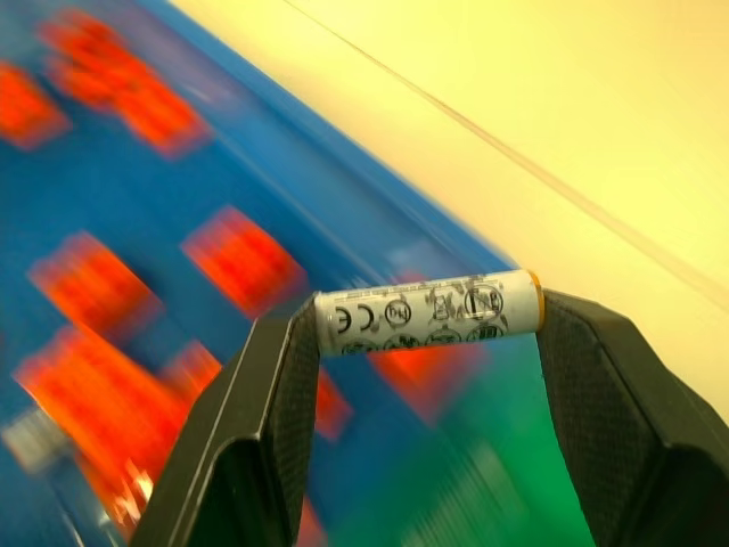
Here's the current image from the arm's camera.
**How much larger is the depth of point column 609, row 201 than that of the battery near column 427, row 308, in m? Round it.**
About 0.14 m further away.

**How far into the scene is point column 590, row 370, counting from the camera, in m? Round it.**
Close to 0.07 m.

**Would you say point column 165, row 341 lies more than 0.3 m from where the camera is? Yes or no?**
No.

